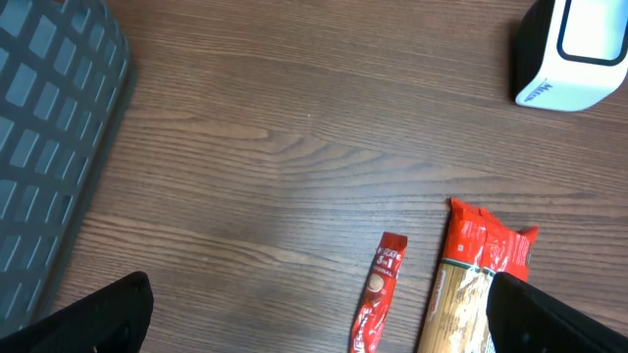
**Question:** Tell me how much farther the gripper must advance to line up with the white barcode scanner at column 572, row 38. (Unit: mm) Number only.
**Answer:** 279

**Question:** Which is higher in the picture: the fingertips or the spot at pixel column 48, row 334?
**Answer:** the fingertips

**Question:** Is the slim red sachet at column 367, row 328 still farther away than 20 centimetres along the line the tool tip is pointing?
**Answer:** nope

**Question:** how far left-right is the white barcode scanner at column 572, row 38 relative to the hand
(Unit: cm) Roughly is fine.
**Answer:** 26 to the right

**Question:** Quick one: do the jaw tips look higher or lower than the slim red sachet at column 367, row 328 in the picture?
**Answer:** higher

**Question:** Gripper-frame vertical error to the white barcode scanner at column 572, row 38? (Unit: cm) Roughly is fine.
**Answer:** 6 up

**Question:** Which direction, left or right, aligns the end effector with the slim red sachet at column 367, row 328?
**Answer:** right

